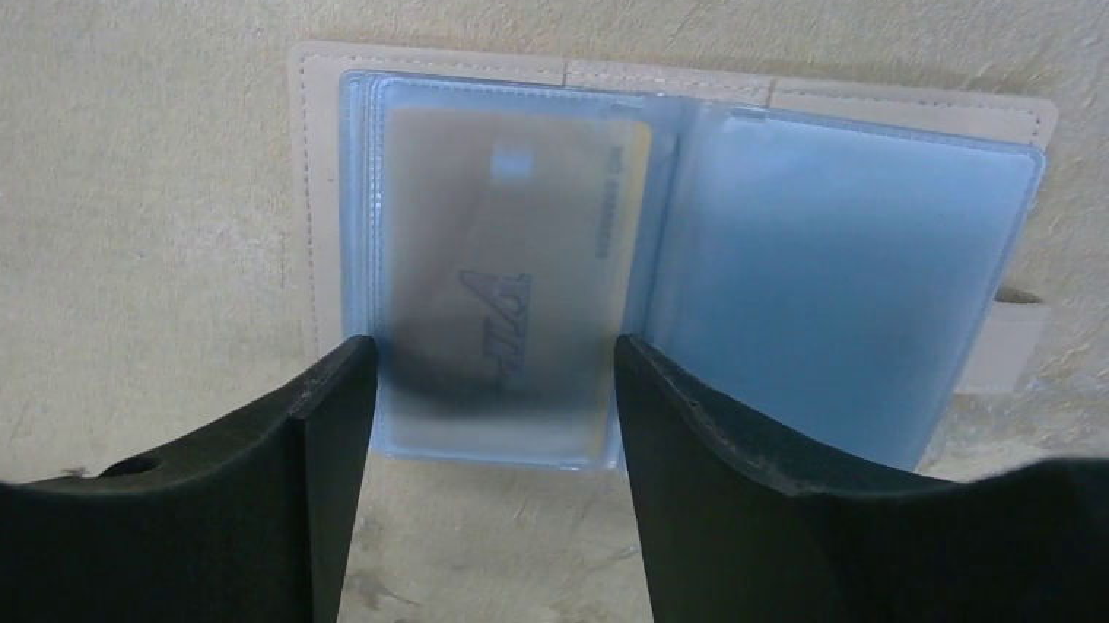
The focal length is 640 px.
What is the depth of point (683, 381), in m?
0.110
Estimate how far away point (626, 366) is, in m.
0.135
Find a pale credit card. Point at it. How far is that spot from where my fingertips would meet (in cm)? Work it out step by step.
Where the fingertips would meet: pixel (495, 348), depth ≈ 15.0 cm
Pale credit card: pixel (514, 186), depth ≈ 14.3 cm
Forward = object depth - fingertip depth = 14.3 - 15.0 = -0.7 cm
Right of the fingertips ≈ 0.4 cm
Down from the fingertips ≈ -3.7 cm
Total distance = √(forward² + right² + down²) = √((-0.7)² + 0.4² + (-3.7)²) = 3.8 cm
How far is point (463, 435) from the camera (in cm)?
16.7
